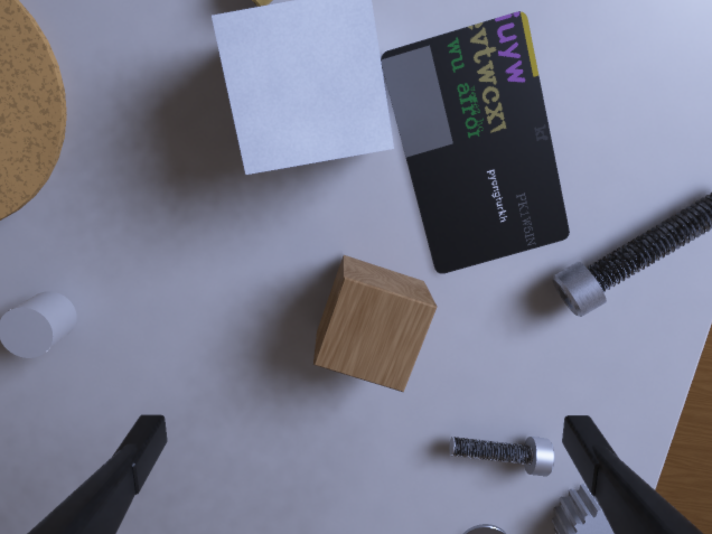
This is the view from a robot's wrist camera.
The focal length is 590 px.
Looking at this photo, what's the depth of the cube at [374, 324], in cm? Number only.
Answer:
20.0
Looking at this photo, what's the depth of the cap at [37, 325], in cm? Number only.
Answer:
21.1
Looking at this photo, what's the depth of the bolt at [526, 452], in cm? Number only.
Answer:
24.1
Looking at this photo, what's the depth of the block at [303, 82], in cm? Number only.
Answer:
16.9
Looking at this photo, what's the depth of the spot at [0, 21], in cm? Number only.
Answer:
20.1
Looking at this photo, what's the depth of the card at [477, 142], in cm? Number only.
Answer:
21.9
